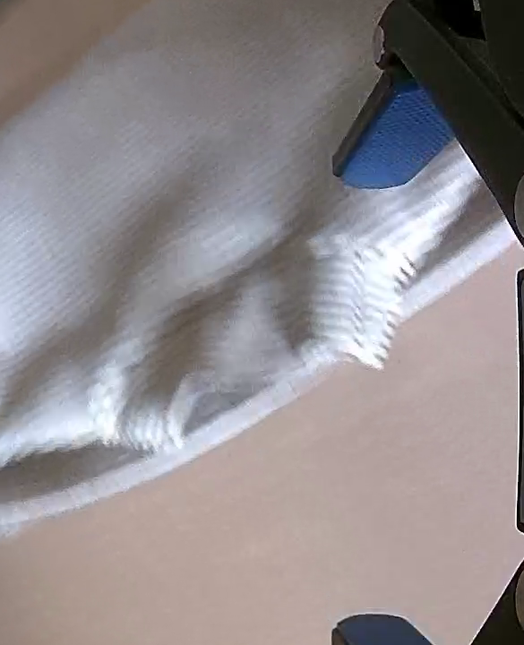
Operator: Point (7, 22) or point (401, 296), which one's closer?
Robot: point (401, 296)
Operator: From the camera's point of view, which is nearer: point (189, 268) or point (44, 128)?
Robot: point (189, 268)
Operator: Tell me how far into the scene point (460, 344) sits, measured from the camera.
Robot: 0.203 meters
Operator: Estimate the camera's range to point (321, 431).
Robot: 0.220 meters
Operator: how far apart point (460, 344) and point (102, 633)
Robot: 0.178 meters
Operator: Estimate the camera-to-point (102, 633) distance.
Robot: 0.243 meters
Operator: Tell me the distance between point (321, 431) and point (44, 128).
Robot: 0.170 meters
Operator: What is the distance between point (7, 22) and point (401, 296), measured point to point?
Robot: 0.364 meters
